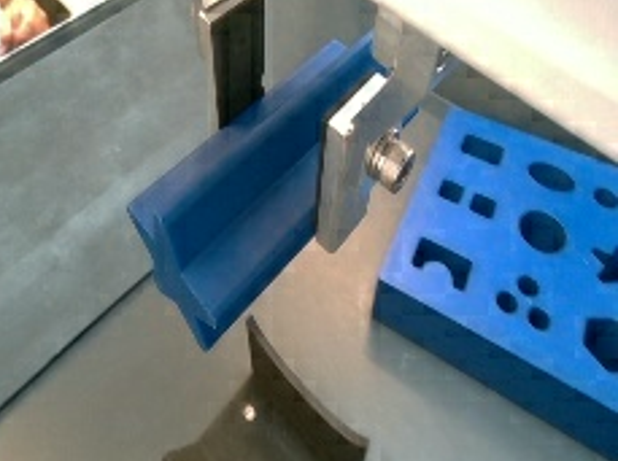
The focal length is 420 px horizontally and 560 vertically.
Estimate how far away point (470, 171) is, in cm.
45.5
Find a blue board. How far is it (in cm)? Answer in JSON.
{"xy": [500, 262], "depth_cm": 39.3}
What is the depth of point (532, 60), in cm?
6.1
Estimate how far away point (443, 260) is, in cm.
41.3
